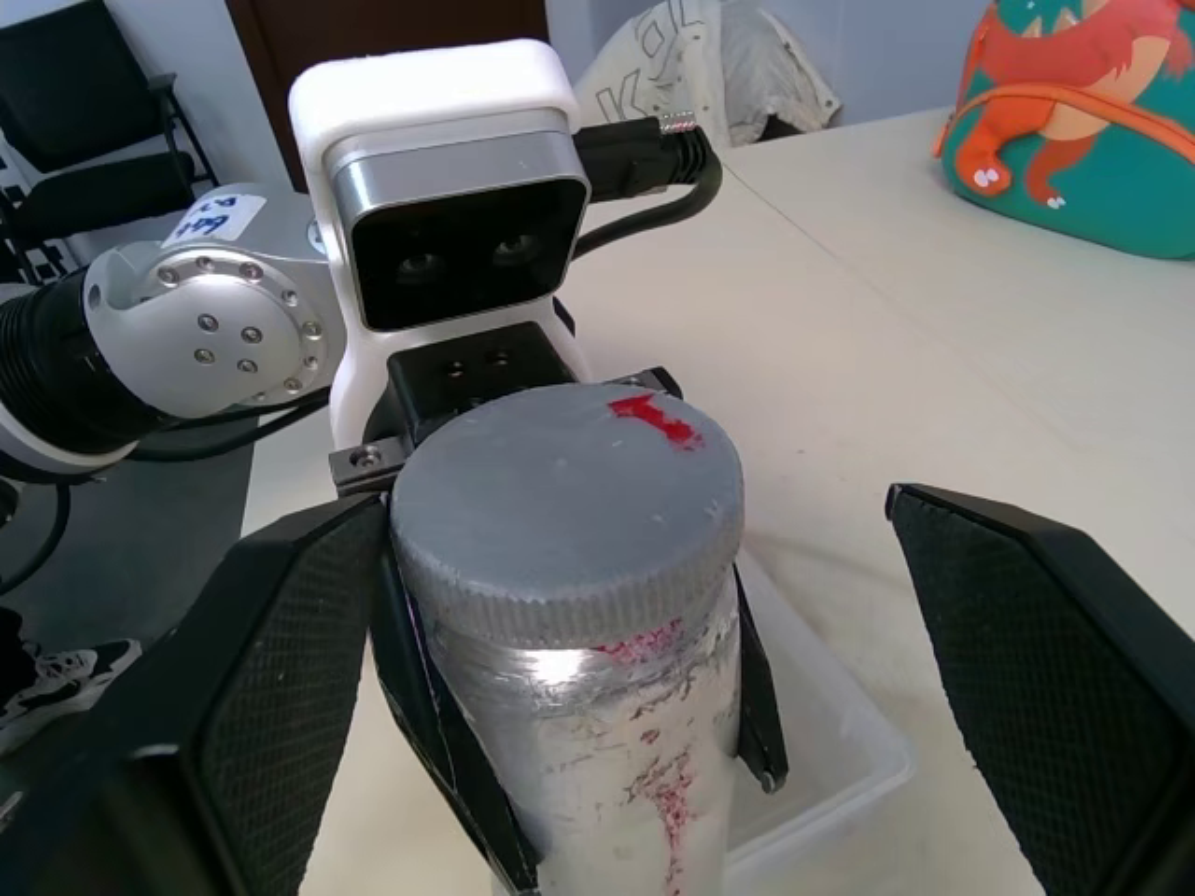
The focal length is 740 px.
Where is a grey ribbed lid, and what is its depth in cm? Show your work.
Location: (570, 514)
Edge pixels: (393, 516), (742, 516)
Apparent span = 742 - 393 = 349 px
Physical span ≈ 4.5 cm
Depth = focal length · physical span / apparent span = 740 · 4.5 / 349 = 9.5 cm
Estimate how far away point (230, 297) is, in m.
0.209
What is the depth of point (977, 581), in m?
0.081
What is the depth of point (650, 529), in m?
0.089
